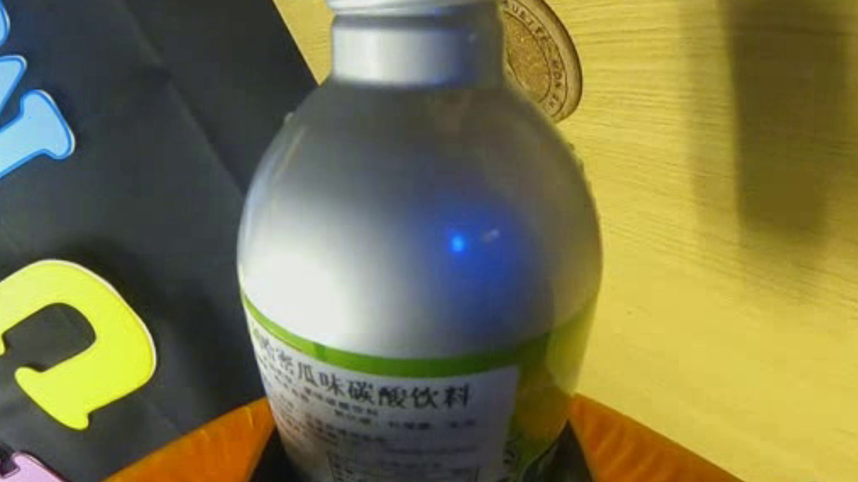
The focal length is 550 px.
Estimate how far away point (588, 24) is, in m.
0.226
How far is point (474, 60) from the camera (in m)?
0.082
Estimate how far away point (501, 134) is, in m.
0.082
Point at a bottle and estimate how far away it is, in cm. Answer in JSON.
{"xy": [418, 247], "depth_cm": 7.4}
